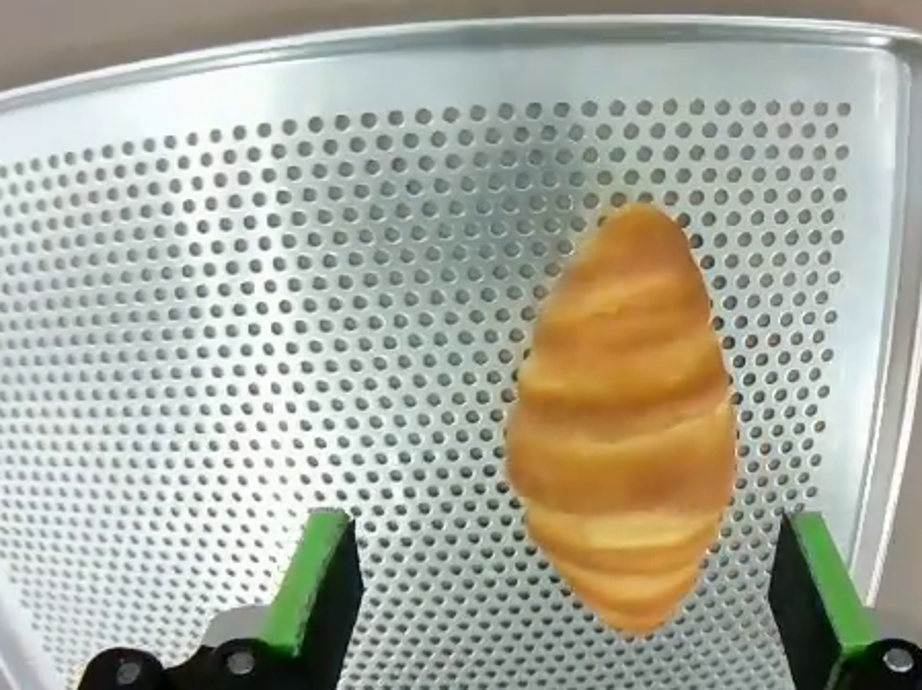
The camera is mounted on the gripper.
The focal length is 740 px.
The Euclidean distance from the croissant near (619, 411) to the perforated tray near (179, 323) measures 5.8 inches.
The physical width of the croissant near (619, 411) comes out to 2.6 inches.
From the lens, the perforated tray near (179, 323) is about 8.9 inches away.
